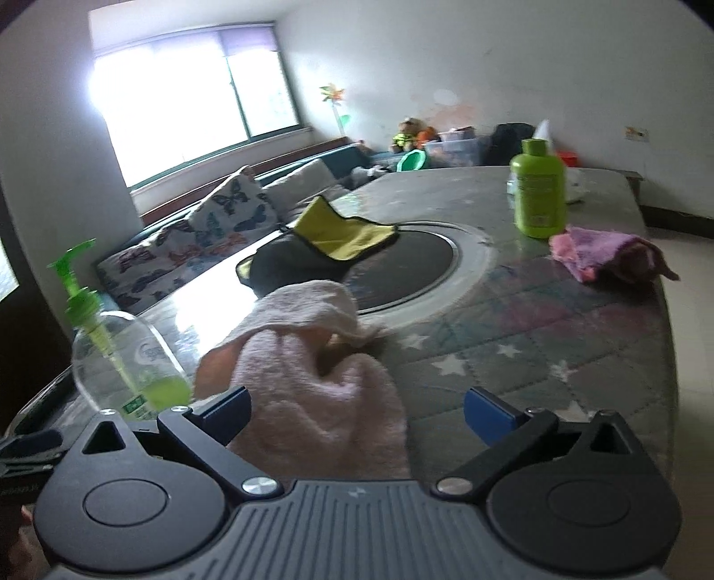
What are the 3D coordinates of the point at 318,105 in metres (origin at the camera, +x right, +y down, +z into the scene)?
(-0.370, -1.996, 2.817)

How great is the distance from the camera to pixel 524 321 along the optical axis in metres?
0.24

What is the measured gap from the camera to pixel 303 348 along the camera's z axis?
0.22 m

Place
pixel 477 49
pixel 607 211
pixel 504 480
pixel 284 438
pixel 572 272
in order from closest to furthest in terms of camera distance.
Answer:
1. pixel 504 480
2. pixel 284 438
3. pixel 572 272
4. pixel 607 211
5. pixel 477 49

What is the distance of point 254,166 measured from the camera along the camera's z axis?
2.46 m

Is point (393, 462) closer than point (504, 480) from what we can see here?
No

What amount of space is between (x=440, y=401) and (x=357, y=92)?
3.04m

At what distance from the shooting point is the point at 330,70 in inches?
98.27

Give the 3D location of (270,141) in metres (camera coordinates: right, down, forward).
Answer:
(-0.818, -1.578, 2.797)

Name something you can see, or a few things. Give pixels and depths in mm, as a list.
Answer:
- green bottle (538,190): 311 mm
- purple cloth (612,257): 224 mm
- dark round inset (402,272): 378 mm
- pale pink towel (321,384): 195 mm

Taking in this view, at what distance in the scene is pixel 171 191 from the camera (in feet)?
7.33

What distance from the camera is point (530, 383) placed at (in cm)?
18.8

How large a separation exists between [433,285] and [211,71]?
3251mm

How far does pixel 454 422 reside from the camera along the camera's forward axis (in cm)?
18.3

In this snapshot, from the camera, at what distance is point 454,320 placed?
269mm

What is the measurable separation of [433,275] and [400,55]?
2.66 metres

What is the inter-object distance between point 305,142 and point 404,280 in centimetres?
321.2

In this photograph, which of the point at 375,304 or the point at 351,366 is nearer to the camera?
the point at 351,366
